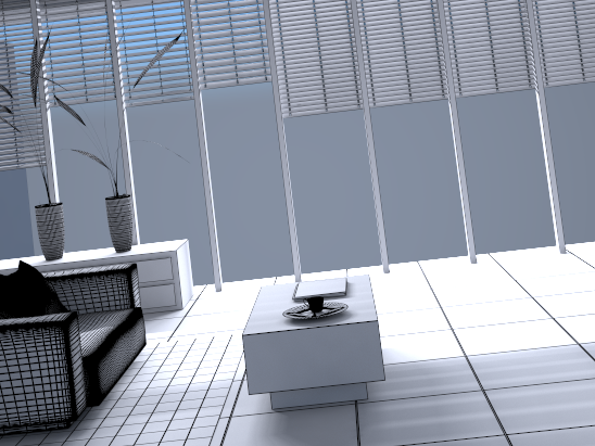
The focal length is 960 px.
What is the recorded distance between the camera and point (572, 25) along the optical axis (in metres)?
7.79

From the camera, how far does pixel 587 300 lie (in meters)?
6.27

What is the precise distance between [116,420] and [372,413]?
1.29 m

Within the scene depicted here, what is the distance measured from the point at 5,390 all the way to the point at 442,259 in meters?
4.38

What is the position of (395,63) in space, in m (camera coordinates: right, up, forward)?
(0.82, 1.32, 7.90)

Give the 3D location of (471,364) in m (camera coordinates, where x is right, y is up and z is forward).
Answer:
(0.90, -0.71, 5.20)

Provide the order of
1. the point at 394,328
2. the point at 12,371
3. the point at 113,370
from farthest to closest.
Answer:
1. the point at 394,328
2. the point at 113,370
3. the point at 12,371

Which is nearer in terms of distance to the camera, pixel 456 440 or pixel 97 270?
pixel 456 440

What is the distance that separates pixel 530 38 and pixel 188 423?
14.8 feet

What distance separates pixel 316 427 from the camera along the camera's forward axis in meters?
4.54

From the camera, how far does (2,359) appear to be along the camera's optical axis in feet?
15.7

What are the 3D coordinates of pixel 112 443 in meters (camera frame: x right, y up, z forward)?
(-0.85, -0.99, 4.65)

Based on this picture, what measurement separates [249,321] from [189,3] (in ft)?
12.1

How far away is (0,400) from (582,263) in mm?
4470

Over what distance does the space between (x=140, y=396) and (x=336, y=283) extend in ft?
3.99

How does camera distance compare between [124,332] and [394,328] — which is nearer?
[124,332]

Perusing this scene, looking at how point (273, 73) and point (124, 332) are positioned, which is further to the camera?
point (273, 73)

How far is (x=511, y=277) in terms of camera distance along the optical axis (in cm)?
725

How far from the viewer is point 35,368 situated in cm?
478

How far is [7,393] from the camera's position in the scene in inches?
189

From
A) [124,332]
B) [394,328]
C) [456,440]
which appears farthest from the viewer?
[394,328]

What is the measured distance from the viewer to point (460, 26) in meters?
7.84

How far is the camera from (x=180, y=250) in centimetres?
763
